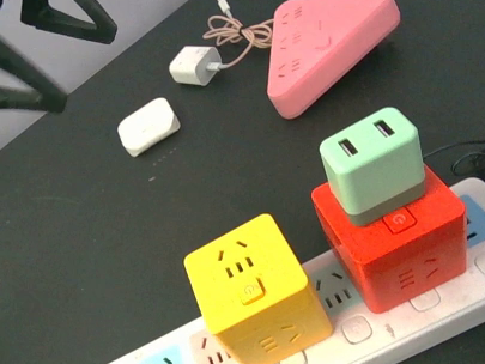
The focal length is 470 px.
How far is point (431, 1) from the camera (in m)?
0.45
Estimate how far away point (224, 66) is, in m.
0.51
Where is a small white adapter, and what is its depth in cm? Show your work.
Location: (155, 121)
Endpoints: (122, 142), (173, 110)
Span in pixels = sqrt((173 - 122)**2 + (142 - 110)**2) = 60 px
Physical span ~ 6.5 cm
Distance from the camera = focal length * physical span / span in pixels = 470 * 6.5 / 60 = 50.9 cm
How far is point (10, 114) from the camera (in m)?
0.72
